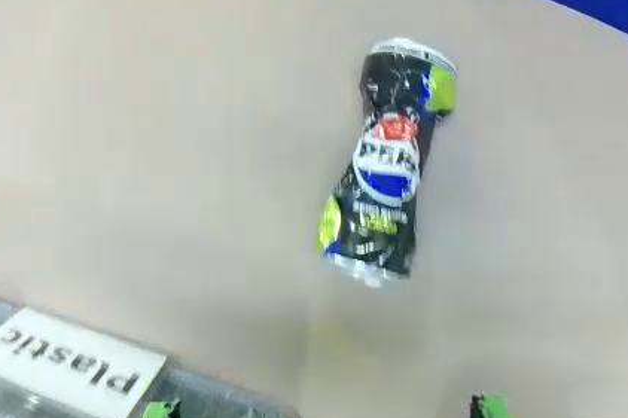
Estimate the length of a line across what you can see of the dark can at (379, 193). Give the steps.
True size ≈ 13.3 cm
Edge pixels: (356, 278), (420, 44)
Size in pixels = √((420 - 356)² + (278 - 44)²) = 243 px
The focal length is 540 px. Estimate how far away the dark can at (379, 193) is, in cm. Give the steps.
Distance from the camera = focal length × true size / size in pixels = 540 × 13.3 / 243 = 29.6 cm
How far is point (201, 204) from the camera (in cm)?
33.2
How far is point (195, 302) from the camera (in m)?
0.334
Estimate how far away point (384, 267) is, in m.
0.280
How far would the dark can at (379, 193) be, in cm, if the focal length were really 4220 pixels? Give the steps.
Distance from the camera = focal length × true size / size in pixels = 4220 × 13.3 / 243 = 231.0 cm
